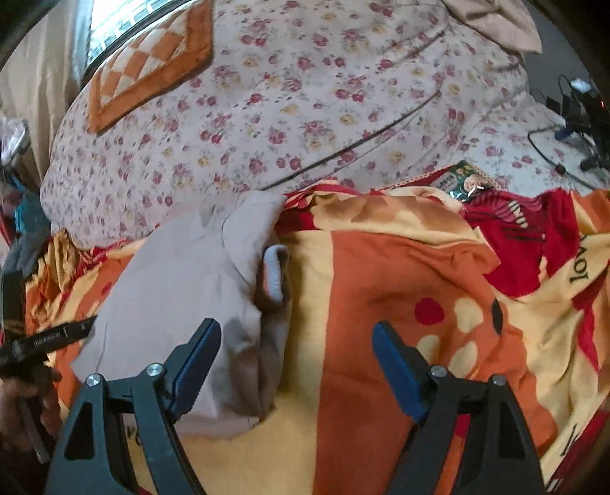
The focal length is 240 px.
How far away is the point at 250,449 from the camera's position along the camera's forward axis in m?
0.122

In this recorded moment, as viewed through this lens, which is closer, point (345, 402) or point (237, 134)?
point (345, 402)

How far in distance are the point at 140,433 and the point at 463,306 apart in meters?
0.221

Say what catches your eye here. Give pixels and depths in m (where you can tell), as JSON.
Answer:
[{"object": "orange checked cushion", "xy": [149, 57]}, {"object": "small green packet", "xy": [463, 183], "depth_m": 0.240}, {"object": "orange blanket", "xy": [381, 289], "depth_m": 0.195}, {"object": "grey ribbed cuff", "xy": [275, 274]}]

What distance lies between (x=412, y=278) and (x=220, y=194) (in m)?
0.331

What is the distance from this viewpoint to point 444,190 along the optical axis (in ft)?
0.861

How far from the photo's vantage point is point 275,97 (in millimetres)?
342

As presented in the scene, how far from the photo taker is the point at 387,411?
4.49 inches

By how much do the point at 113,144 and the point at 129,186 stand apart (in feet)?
0.470

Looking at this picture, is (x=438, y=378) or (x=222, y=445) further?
(x=222, y=445)

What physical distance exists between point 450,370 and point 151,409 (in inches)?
6.52

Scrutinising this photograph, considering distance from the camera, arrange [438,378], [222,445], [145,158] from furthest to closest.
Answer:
[145,158]
[222,445]
[438,378]

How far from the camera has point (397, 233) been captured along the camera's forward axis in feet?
0.716

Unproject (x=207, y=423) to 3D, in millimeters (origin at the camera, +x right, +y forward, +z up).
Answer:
(-57, 117, -106)

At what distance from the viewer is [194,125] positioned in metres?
0.373

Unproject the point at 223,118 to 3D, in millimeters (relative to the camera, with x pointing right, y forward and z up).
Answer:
(-134, 364, 264)

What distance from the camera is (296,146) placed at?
0.343 meters

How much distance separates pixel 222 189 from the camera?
382 mm
